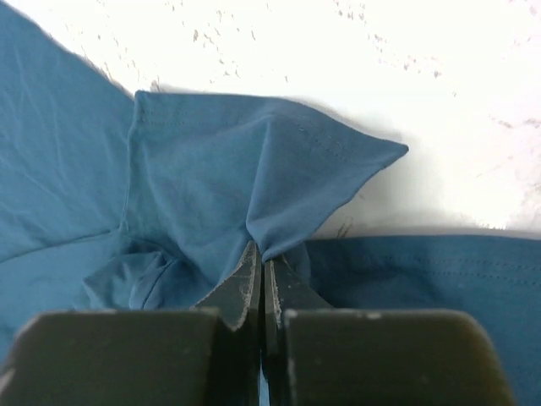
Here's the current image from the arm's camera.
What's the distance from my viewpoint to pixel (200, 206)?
0.200 metres

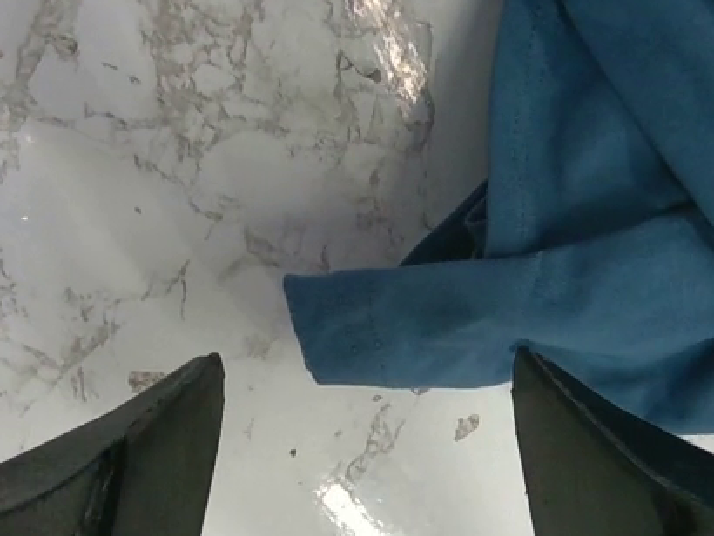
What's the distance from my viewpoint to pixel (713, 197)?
0.153 metres

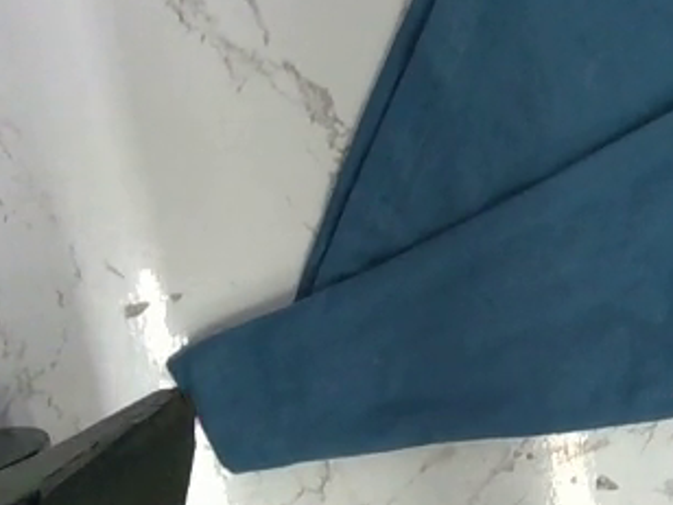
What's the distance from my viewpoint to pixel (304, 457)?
0.331 metres

